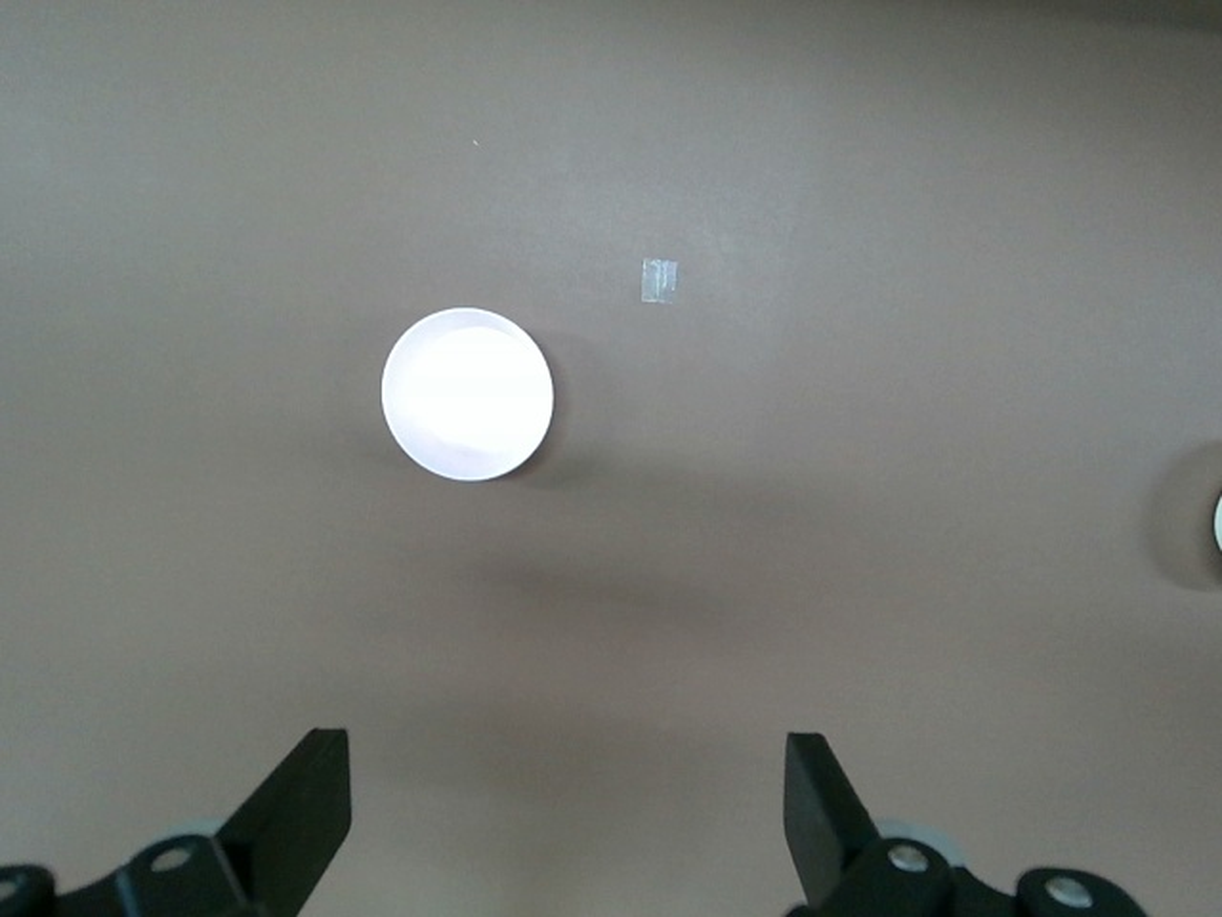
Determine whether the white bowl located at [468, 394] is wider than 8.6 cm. Yep
